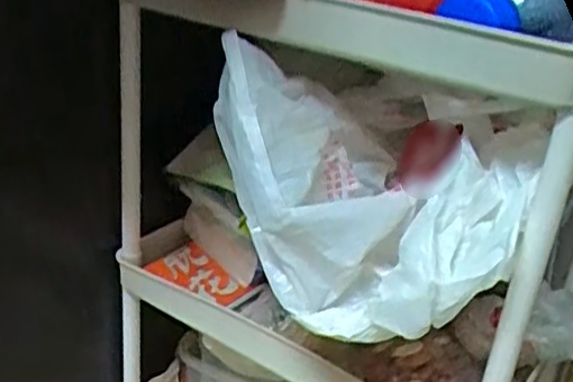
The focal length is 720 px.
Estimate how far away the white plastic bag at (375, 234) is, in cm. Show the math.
Edges: (214, 120), (530, 202)
True span ~ 19.6 cm
Span in pixels = sqrt((530 - 214)**2 + (202 - 120)**2) = 326 px
Distance = focal length * true span / span in pixels = 720 * 19.6 / 326 = 43.3 cm
